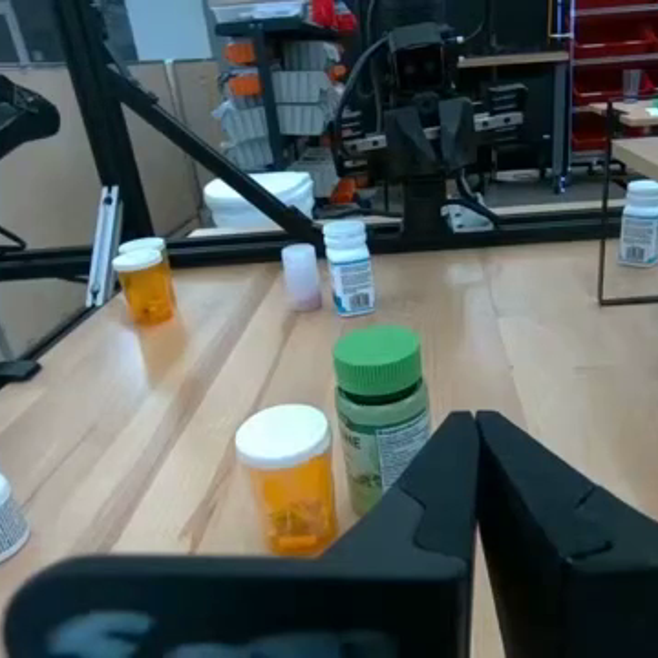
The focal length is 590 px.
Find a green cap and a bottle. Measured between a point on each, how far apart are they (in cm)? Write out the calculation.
Green cap: at (377, 350), depth ≈ 27.6 cm
Bottle: at (384, 421), depth ≈ 27.4 cm
Offset in the image plane ≈ 3.3 cm
Depth offset = 27.6 - 27.4 = 0.2 cm
Distance = √(offset in the image plane² + depth offset²) = √(3.3² + 0.2²) = 3.3 cm
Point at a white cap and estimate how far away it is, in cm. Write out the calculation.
Pixel: (284, 435)
Opposite edges: (236, 445), (328, 429)
Size in the image = √((328 - 236)² + (445 - 429)²) = 93 px
Actual size ≈ 4.3 cm
Distance from the camera = focal length · actual size / size in the image = 590 · 4.3 / 93 = 27.3 cm
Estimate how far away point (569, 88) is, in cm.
406.9
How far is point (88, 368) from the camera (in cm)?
51.0
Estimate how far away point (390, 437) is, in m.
0.278
